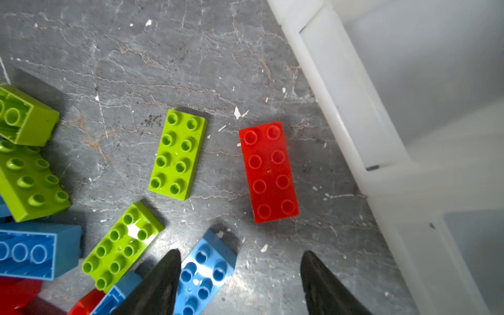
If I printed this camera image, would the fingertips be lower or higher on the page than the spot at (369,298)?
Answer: Higher
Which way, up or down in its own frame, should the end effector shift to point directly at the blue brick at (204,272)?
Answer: Down
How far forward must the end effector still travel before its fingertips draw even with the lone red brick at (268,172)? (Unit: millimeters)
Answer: Roughly 43 mm
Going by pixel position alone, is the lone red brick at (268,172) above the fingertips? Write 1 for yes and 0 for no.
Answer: 1
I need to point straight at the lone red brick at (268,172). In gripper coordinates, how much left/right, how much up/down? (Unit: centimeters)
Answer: Right: 2.0 cm and up: 2.4 cm
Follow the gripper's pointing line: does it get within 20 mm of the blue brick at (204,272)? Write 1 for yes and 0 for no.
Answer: 0
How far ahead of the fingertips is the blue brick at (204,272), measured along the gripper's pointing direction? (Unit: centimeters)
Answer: Roughly 1.6 cm
